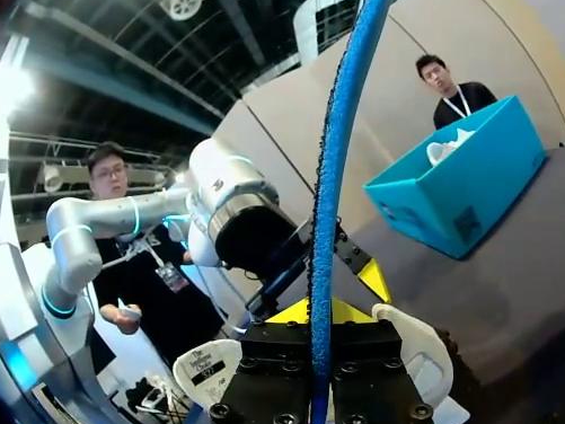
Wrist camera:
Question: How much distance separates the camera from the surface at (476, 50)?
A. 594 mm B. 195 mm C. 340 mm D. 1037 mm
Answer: D. 1037 mm

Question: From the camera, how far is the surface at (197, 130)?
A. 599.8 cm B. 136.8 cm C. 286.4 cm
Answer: A. 599.8 cm

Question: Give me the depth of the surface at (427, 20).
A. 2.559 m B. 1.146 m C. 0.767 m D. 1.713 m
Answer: B. 1.146 m

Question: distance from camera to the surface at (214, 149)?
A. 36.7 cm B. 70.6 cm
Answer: A. 36.7 cm

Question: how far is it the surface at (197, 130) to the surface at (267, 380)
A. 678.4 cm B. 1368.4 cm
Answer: A. 678.4 cm

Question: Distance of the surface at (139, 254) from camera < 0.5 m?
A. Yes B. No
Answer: B. No

